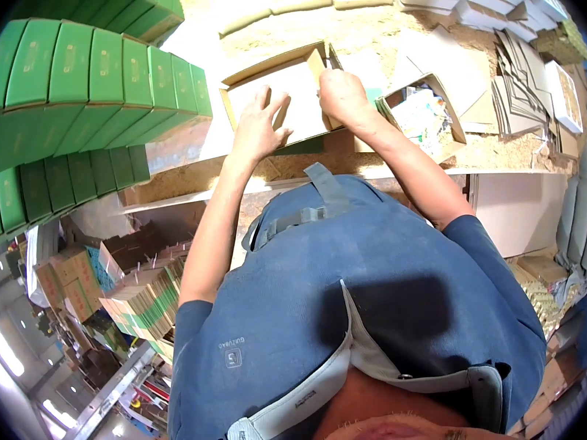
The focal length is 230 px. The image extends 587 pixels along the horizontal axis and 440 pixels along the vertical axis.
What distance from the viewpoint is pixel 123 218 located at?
174.0 cm

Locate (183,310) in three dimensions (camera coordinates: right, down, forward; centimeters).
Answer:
(-16.3, 13.6, 28.9)

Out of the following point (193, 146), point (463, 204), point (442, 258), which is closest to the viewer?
point (442, 258)

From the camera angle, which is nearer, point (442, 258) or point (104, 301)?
point (442, 258)

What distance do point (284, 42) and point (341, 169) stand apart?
45.1 centimetres

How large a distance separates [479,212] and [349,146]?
1044mm

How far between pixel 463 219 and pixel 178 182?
3.230 ft

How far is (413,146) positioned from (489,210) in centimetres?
122.5

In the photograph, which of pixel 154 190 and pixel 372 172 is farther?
pixel 154 190

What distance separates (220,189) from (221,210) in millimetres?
37

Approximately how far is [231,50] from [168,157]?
0.435 metres

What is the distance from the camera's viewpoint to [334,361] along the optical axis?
124 millimetres

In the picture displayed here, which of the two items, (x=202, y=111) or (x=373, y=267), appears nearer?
(x=373, y=267)

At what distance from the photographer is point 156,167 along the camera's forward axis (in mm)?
726

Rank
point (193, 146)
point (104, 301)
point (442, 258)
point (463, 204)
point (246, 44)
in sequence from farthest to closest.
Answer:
point (104, 301) → point (193, 146) → point (246, 44) → point (463, 204) → point (442, 258)

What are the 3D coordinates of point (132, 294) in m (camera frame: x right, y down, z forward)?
(-0.765, 0.358, 0.829)

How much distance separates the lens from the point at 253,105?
0.404m

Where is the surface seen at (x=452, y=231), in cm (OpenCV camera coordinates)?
(23.6, 1.8, 27.3)

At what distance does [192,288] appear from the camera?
1.050ft

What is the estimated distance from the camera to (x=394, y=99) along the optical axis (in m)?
0.510

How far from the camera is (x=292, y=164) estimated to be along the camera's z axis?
0.768 m

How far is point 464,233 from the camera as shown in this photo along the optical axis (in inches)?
10.08

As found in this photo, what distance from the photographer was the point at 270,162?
0.787 m
